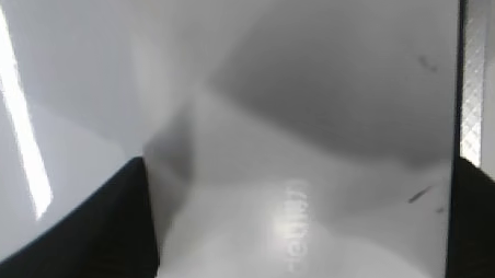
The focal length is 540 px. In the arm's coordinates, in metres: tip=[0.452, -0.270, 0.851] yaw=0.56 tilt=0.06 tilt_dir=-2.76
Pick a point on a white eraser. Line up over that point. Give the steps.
White eraser: pixel (295, 111)
Where the gripper would land: (297, 191)
Error right in the image ≈ -0.001 m
Error up in the image ≈ 0.025 m
Image right, in the arm's axes = (cos(yaw), sin(yaw)) = (cos(0.56), sin(0.56)) = (0.847, 0.531)
Image up, in the arm's axes = (-sin(yaw), cos(yaw)) = (-0.531, 0.847)
Move = error right · image right + error up · image up = -0.001 · (0.847, 0.531) + 0.025 · (-0.531, 0.847) = (-0.014, 0.021) m
Target = tip + move = (0.452, -0.270) + (-0.014, 0.021) = (0.438, -0.249) m
Distance to move = √((-0.014)² + 0.021²) = 0.025 m
Lined up before moving (within 0.02 m)? 0.025 ≥ 0.02, so no
